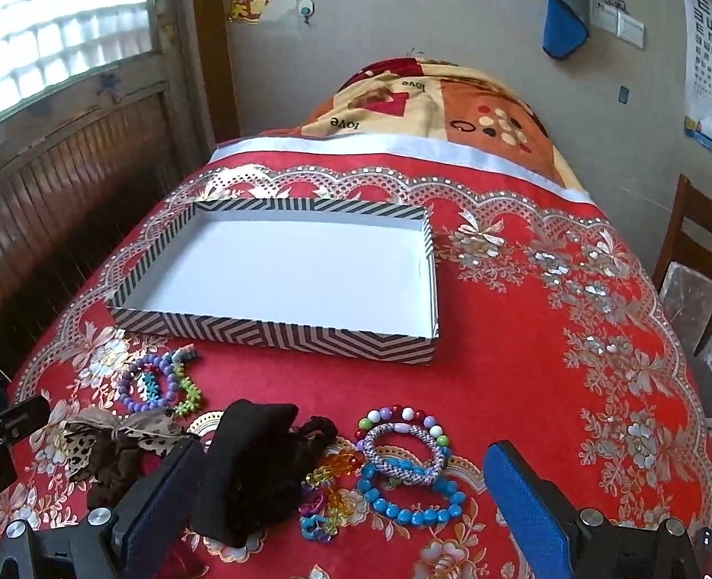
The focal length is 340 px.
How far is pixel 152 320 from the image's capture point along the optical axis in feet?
0.949

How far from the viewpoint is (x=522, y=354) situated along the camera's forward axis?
301mm

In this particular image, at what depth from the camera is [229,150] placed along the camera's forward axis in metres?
0.596

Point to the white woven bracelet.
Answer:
[405,454]

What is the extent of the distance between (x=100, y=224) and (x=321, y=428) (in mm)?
598

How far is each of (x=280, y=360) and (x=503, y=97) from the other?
0.746 metres

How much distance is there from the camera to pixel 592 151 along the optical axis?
0.704 meters

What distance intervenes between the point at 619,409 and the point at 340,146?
0.550 m

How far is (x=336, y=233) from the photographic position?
43.8cm

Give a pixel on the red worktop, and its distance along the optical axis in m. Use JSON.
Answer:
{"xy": [531, 342], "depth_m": 0.313}

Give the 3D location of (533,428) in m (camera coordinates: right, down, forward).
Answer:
(0.150, 0.108, 0.241)

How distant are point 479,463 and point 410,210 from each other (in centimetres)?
31.6

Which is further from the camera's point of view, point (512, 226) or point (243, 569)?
point (512, 226)

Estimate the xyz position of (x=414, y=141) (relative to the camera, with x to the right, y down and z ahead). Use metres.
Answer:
(0.099, -0.251, 0.538)

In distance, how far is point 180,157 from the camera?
0.729 metres

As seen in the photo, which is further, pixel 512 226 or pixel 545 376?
pixel 512 226

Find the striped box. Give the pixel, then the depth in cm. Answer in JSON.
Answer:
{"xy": [280, 336], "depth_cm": 28.4}

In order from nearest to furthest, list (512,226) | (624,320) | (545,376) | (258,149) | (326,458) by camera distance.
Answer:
(326,458), (545,376), (624,320), (512,226), (258,149)

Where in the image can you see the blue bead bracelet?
[411,504]

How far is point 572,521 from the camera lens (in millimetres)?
58

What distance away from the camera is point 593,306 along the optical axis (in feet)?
1.181

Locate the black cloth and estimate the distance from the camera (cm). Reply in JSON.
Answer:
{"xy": [246, 476], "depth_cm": 18.1}
